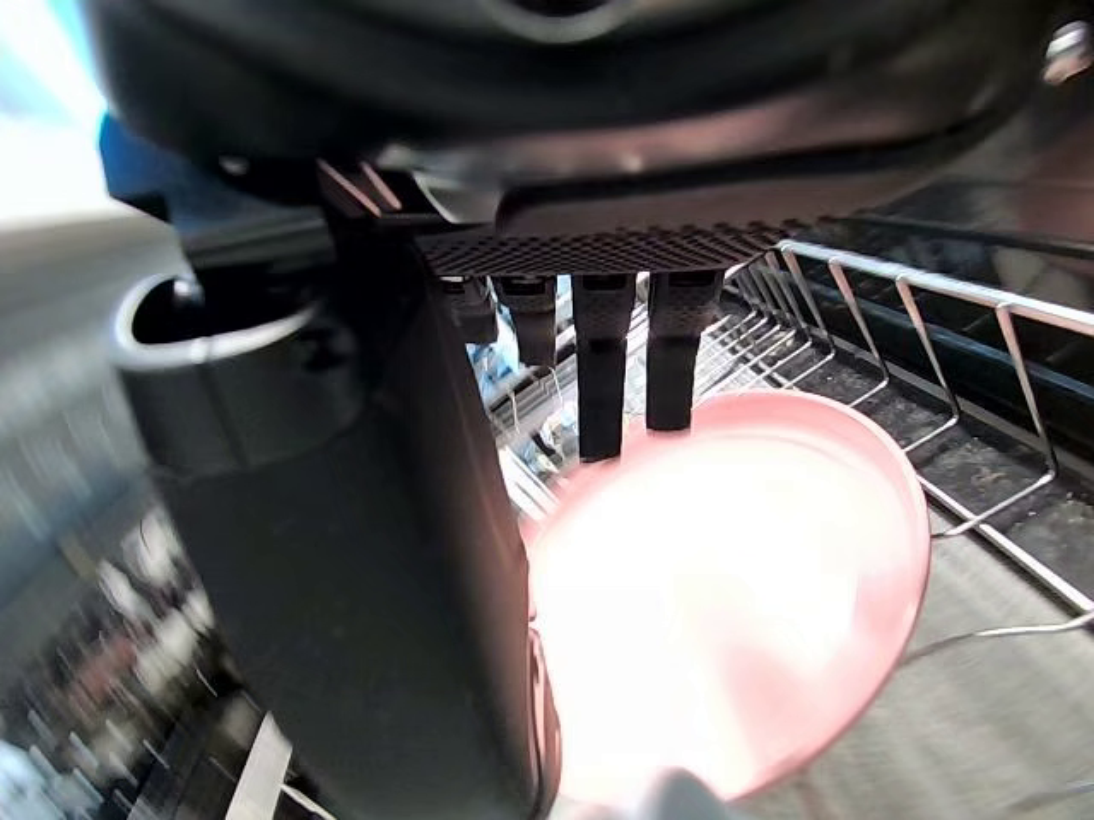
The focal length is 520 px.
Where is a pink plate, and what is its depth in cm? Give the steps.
Position in the image: (730, 571)
Endpoints: (707, 402), (763, 786)
Size in the image = sqrt((763 - 707)^2 + (786 - 402)^2) = 388 px
True size ≈ 16.2 cm
Distance from the camera = focal length * true size / size in the image = 520 * 16.2 / 388 = 21.7 cm
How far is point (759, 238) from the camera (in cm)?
6.8
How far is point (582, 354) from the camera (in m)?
0.149
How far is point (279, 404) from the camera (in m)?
0.046
